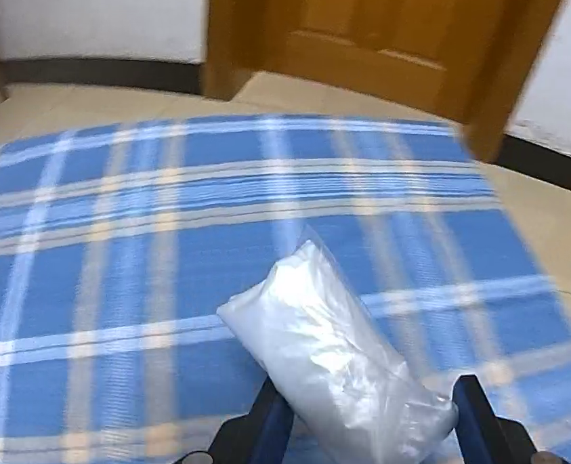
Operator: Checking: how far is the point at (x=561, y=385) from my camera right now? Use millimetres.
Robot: About 160 mm from the camera.
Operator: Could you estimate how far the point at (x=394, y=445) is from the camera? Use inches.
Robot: Estimated at 3.8 in.
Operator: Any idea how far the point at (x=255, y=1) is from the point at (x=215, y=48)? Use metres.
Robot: It's about 0.212 m.
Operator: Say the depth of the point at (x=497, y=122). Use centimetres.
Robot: It's about 111.2 cm away.
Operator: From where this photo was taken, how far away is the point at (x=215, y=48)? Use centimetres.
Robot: The point at (x=215, y=48) sits about 121.7 cm away.
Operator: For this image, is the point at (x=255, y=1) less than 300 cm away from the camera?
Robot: Yes
